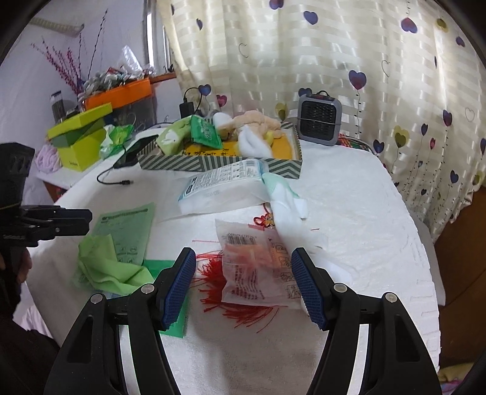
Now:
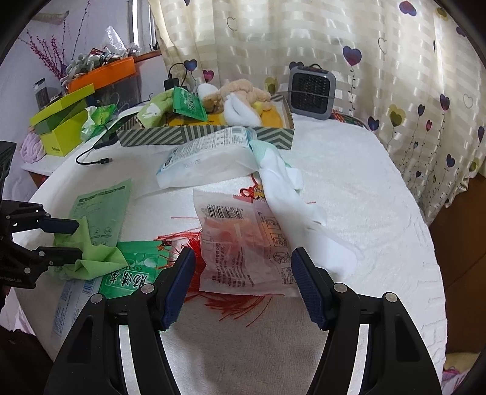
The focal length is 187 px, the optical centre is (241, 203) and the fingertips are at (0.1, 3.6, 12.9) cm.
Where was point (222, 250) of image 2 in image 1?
[240, 270]
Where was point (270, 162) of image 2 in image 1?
[280, 194]
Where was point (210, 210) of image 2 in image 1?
[229, 237]
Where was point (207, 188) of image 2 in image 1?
[225, 216]
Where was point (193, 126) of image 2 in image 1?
[209, 155]
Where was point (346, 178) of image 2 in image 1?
[348, 205]
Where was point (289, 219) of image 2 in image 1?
[294, 244]
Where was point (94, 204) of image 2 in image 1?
[117, 223]
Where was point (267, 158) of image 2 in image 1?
[277, 191]
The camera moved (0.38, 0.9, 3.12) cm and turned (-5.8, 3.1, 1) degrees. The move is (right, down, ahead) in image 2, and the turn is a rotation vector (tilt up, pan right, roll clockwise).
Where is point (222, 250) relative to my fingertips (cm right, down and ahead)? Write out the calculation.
Match in image 1: (240, 270)
Lens distortion: small
Corrected for the turn = (240, 270) rotated by (5.8, -3.1, -1) degrees = (231, 249)
Disparity in x = 231 - 222 = 9 px, too small to triangulate
Depth ≈ 12.3 cm
Right of the camera = (x - centre x) × depth / focal length = (222 - 241) × 12.3 / 187 = -1.2 cm
Down from the camera = (y - centre y) × depth / focal length = (250 - 203) × 12.3 / 187 = 3.1 cm
Offset = (right, down, depth) - fingertips = (-1.2, 3.1, 12.3) - (0.1, 3.6, 12.9) = (-1.3, -0.5, -0.6) cm
If I closed now, would that point be between the fingertips? yes
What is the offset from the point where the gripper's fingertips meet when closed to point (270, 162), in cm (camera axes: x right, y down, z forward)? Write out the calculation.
Match in image 1: (280, 194)
Lens distortion: too large to triangulate
Depth ≈ 17.8 cm
Right of the camera ≈ 2.8 cm
Down from the camera ≈ -4.1 cm
Offset = (right, down, depth) - fingertips = (2.8, -4.1, 17.8) - (0.1, 3.6, 12.9) = (2.7, -7.7, 4.9) cm
If I closed now, would that point be between the fingertips? no
